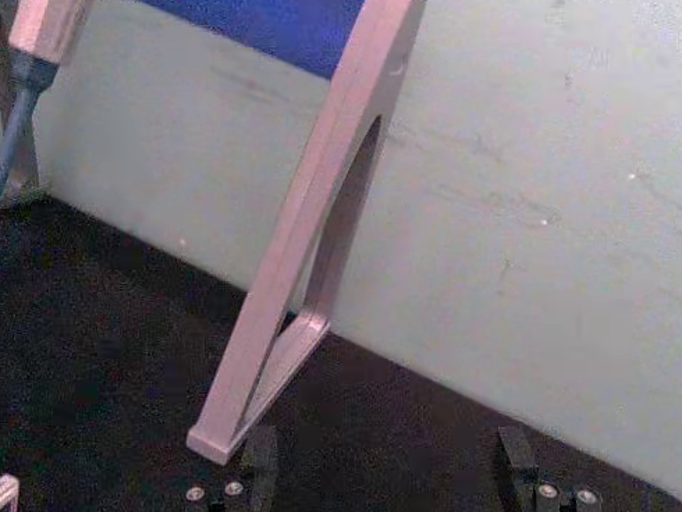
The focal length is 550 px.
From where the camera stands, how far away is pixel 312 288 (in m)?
0.41

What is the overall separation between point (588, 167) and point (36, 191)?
0.45m

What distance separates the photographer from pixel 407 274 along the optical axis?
0.43 metres

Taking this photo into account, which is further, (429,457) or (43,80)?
(429,457)

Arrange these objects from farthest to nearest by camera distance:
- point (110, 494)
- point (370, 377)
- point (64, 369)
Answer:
1. point (370, 377)
2. point (64, 369)
3. point (110, 494)

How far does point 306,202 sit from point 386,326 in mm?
199

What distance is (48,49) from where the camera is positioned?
27.7cm

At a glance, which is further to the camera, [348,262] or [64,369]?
[348,262]

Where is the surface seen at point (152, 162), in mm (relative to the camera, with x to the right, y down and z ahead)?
(-158, -79, 467)

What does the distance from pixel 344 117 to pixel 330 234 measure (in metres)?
0.12

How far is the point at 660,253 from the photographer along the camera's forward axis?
371 millimetres

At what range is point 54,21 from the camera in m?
0.27

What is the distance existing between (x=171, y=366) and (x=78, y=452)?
0.286 feet

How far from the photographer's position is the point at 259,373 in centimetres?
29.3

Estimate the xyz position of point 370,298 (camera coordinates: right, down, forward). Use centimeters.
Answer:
(2.4, 3.4, 44.1)

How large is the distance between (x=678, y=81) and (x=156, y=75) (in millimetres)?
374

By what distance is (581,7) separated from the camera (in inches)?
13.25

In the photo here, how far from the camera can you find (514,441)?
0.15 metres

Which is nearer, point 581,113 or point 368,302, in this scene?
point 581,113

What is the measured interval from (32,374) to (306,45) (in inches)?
9.34

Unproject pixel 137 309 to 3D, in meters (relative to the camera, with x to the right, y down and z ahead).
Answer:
(-0.146, 0.039, 0.398)

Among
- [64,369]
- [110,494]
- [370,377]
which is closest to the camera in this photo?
[110,494]

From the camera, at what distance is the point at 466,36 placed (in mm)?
361
